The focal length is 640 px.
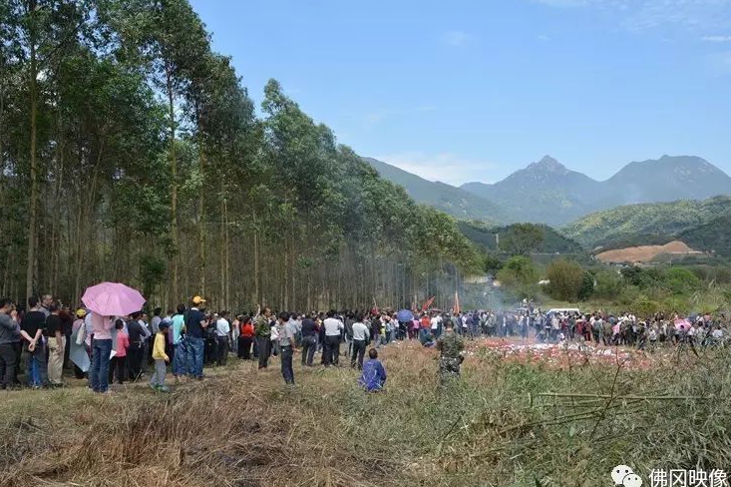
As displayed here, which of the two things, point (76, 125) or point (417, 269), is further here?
point (417, 269)

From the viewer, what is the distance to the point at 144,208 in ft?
63.3

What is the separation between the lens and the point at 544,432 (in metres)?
6.52

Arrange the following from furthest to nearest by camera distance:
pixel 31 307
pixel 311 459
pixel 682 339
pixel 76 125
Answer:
pixel 76 125 → pixel 31 307 → pixel 682 339 → pixel 311 459

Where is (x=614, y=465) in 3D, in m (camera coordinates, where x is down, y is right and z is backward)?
(1.92, 2.16, -5.57)

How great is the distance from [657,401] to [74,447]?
546 centimetres

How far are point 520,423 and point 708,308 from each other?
2304 mm

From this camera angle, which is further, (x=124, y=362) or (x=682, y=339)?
(x=124, y=362)

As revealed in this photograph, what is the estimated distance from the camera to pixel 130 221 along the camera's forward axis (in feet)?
76.7

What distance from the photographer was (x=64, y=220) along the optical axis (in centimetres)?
3527

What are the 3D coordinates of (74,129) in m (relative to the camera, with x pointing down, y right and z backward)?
(-3.85, -9.83, -21.53)

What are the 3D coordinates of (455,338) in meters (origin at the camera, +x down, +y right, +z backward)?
(1.60, 1.50, -10.75)

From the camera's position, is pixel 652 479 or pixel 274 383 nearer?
pixel 652 479

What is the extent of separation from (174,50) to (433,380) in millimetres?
13999

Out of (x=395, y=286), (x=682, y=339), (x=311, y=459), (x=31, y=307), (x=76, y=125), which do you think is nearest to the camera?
(x=311, y=459)

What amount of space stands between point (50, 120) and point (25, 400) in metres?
11.5

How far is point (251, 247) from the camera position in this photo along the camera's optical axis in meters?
41.9

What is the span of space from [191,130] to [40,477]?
18.4 m

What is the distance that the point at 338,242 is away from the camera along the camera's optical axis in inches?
1485

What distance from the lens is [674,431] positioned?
5399 millimetres

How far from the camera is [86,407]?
873 cm

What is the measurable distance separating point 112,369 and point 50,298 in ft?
6.18

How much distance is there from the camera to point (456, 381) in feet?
32.0
